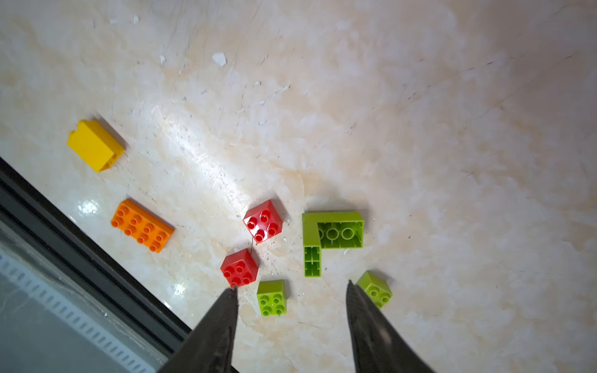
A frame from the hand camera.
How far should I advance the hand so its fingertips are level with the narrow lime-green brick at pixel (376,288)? Roughly 0.103 metres.
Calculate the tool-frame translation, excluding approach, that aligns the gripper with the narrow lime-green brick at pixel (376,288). Right by 0.097 metres / down by 0.126 metres.
